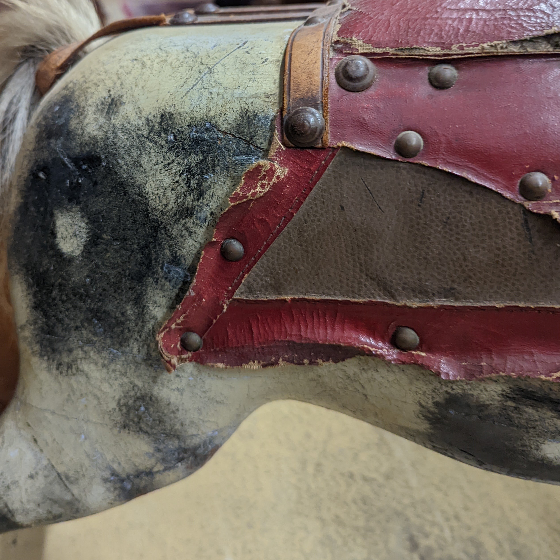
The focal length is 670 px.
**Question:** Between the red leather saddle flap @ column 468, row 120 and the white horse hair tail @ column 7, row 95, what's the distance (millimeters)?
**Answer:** ~288 mm

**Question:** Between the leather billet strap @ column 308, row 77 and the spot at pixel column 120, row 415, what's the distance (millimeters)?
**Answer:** ~211 mm

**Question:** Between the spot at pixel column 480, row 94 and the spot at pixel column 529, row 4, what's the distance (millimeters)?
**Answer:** ~48 mm

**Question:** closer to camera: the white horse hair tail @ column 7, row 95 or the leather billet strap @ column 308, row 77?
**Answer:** the leather billet strap

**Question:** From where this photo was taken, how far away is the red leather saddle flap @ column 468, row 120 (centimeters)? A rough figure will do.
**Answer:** ~31 cm

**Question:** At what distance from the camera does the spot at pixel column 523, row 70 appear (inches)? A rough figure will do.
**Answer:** ~12 in

